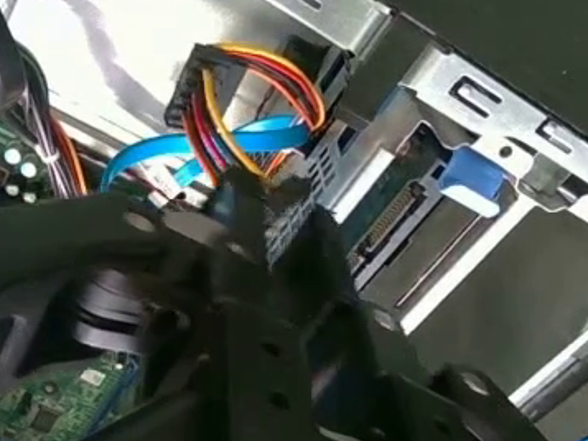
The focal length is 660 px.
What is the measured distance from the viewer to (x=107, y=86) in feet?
1.04

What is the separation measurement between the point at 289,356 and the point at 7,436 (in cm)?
39.7

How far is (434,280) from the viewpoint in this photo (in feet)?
0.66

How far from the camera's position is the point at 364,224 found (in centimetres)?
19.6

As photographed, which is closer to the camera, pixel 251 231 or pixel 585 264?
pixel 251 231

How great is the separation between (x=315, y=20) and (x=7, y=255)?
0.09 m

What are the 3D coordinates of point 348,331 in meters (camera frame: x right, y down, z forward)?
(0.010, 0.020, 0.120)

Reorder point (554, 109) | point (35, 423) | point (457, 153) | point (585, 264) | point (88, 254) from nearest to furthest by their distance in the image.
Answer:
point (88, 254) → point (554, 109) → point (457, 153) → point (585, 264) → point (35, 423)

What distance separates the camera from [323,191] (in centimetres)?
20.7

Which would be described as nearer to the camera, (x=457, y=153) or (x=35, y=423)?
(x=457, y=153)

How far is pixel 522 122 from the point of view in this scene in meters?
0.16

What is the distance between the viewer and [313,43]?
0.949 feet

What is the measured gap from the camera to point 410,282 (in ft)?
0.66

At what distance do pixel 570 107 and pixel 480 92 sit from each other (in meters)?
0.02

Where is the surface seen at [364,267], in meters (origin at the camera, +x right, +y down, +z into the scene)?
(0.021, 0.014, 0.196)

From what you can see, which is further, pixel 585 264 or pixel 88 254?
pixel 585 264

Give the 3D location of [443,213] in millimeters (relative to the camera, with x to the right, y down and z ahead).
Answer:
(42, -2, 189)

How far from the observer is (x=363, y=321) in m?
0.12

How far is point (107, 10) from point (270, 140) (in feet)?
0.42

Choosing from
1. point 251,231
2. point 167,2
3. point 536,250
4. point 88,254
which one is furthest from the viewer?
point 167,2

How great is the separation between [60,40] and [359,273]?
0.647ft

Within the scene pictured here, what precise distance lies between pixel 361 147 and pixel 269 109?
0.11 metres

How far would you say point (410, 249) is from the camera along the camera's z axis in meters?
0.20
